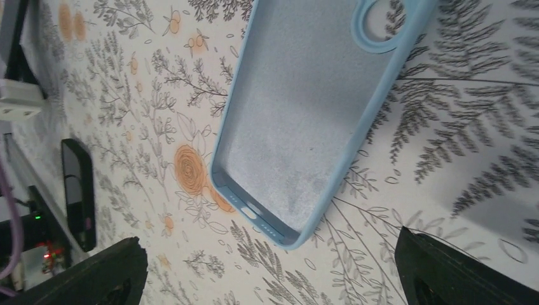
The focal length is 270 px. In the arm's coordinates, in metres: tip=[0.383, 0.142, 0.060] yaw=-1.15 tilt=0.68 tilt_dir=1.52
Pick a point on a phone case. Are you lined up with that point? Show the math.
Phone case: at (306, 114)
Spot straight below the gripper: (339, 209)
Gap right in the image ≈ -0.017 m
Gap up in the image ≈ 0.047 m
Image right, in the arm's axes = (cos(yaw), sin(yaw)) = (cos(-1.15), sin(-1.15)) = (0.408, -0.913)
Image up, in the arm's axes = (-sin(yaw), cos(yaw)) = (0.913, 0.408)
Move = gap right × image right + gap up × image up = -0.017 × (0.408, -0.913) + 0.047 × (0.913, 0.408) = (0.036, 0.035) m
Goal = tip + move = (0.383, 0.142) + (0.036, 0.035) = (0.419, 0.177) m
Length of the move = √(0.036² + 0.035²) = 0.050 m
Lined up (within 0.02 m)? 0.050 ≥ 0.02, so no
